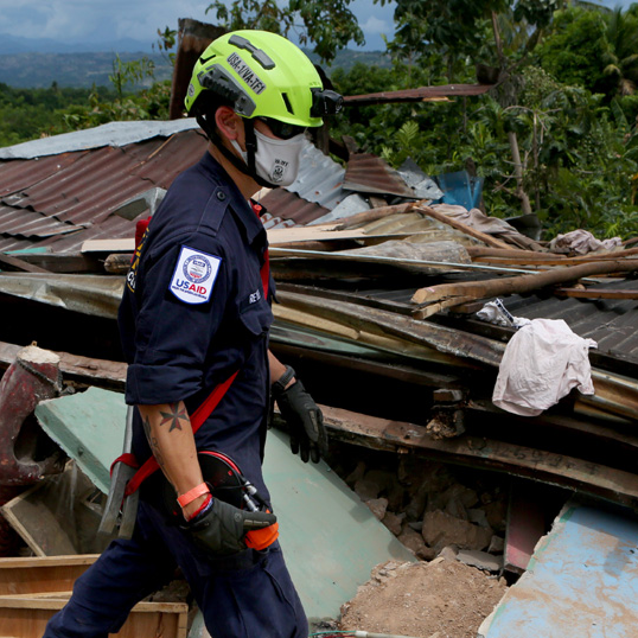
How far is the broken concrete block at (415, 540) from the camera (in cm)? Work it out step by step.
Opposite edges: (402, 529), (432, 555)
True span ≈ 19.4 cm
Span in the image = √((432 - 402)² + (555 - 529)²) = 40 px
Focal length ≈ 730 px
Depth = focal length · true span / span in the image = 730 · 19.4 / 40 = 354.0 cm
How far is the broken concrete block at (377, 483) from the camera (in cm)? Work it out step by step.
Opposite edges: (361, 499), (394, 474)
True span ≈ 21.9 cm
Span in the image = √((394 - 361)² + (499 - 474)²) = 41 px
Depth = focal length · true span / span in the image = 730 · 21.9 / 41 = 389.9 cm
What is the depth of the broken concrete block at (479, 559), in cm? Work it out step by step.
Opposite edges: (456, 553), (502, 567)
True span ≈ 21.5 cm
Span in the image = √((502 - 456)² + (567 - 553)²) = 48 px
Depth = focal length · true span / span in the image = 730 · 21.5 / 48 = 327.0 cm
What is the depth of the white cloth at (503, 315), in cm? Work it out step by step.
Opposite edges: (476, 313), (530, 320)
True span ≈ 24.3 cm
Span in the image = √((530 - 476)² + (320 - 313)²) = 54 px
Depth = focal length · true span / span in the image = 730 · 24.3 / 54 = 328.5 cm
